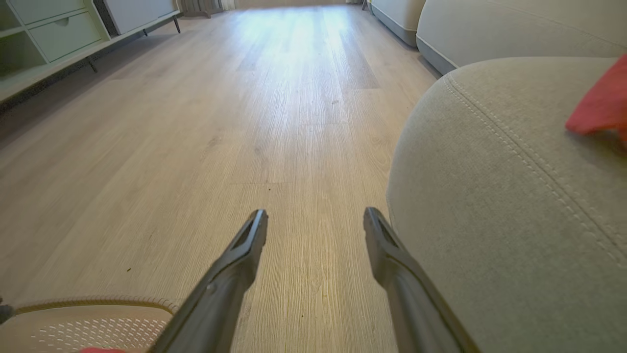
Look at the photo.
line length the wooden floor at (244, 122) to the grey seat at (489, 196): 87.5 cm
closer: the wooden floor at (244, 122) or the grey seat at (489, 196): The grey seat
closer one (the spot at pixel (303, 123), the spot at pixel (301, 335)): The spot at pixel (301, 335)
